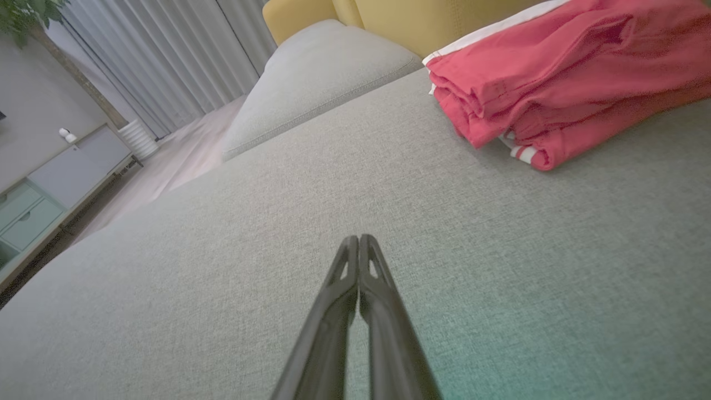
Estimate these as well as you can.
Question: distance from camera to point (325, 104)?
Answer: Estimated at 0.617 meters.

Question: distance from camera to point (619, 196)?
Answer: Estimated at 0.148 meters.

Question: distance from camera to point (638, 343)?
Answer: Estimated at 0.108 meters.

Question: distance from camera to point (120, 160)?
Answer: Estimated at 2.581 meters.

